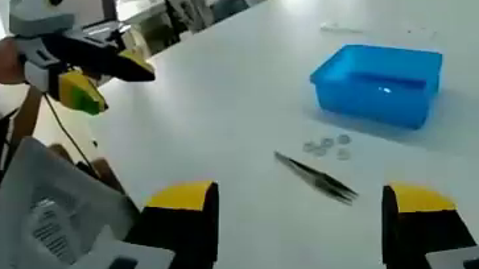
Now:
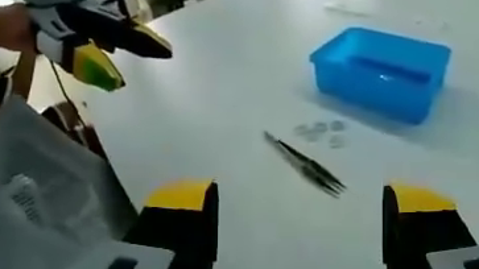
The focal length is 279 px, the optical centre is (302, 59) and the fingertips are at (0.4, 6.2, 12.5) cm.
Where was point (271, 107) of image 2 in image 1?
[277, 128]
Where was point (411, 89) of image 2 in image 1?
[408, 96]
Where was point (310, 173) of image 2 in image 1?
[322, 186]
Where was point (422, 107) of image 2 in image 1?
[421, 112]
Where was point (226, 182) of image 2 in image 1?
[229, 189]
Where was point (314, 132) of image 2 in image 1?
[322, 147]
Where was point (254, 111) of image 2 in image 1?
[260, 133]
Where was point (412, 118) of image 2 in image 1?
[412, 123]
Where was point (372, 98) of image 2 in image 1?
[373, 109]
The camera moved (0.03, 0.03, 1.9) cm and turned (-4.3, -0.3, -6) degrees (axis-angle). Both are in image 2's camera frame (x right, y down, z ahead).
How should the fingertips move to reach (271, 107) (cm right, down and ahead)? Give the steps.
In image 1: (277, 128)
Lens distortion: small
Corrected for the turn = (277, 128) rotated by (4.3, 0.3, 6) degrees = (273, 103)
Parallax in y = 103 - 107 = -4 px, too small to triangulate
Estimated depth: about 36.5 cm
Right of the camera: about -4.2 cm
Down from the camera: about 6.4 cm
Offset = (right, down, depth) - fingertips = (-4.2, 6.4, 36.5) - (0.4, 6.2, 12.5) = (-4.6, 0.2, 24.0) cm
If I closed now, would that point be between the fingertips? no
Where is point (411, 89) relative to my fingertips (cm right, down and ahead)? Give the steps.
In image 1: (408, 96)
Lens distortion: small
Corrected for the turn = (408, 96) rotated by (4.3, 0.3, 6) degrees = (405, 86)
Parallax in x = 405 - 411 = -6 px, too small to triangulate
Estimated depth: about 29.0 cm
Right of the camera: about 12.0 cm
Down from the camera: about 3.3 cm
Offset = (right, down, depth) - fingertips = (12.0, 3.3, 29.0) - (0.4, 6.2, 12.5) = (11.6, -2.9, 16.5) cm
If I closed now, would that point be between the fingertips? no
